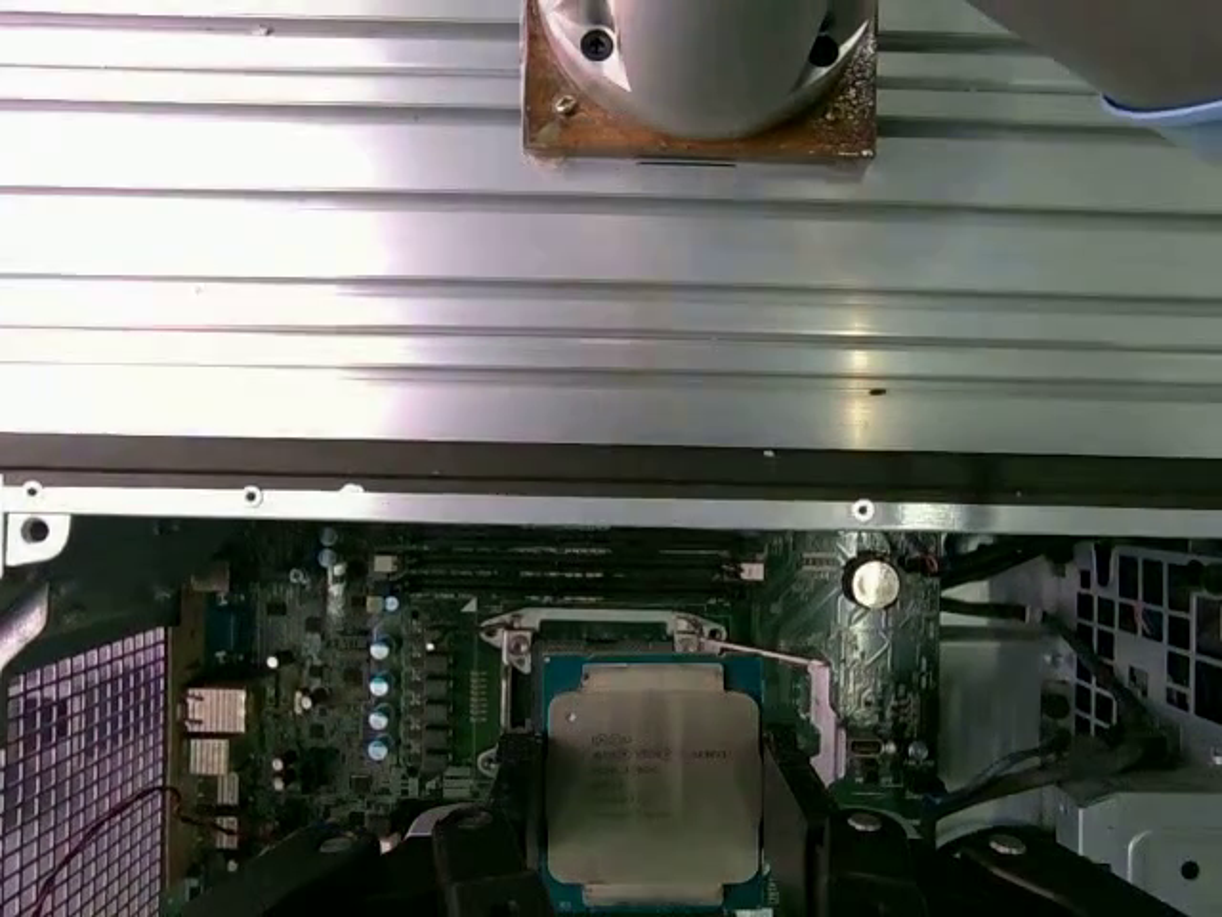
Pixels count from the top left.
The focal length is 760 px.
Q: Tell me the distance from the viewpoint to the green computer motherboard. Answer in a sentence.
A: The camera is 31.9 cm from the green computer motherboard.
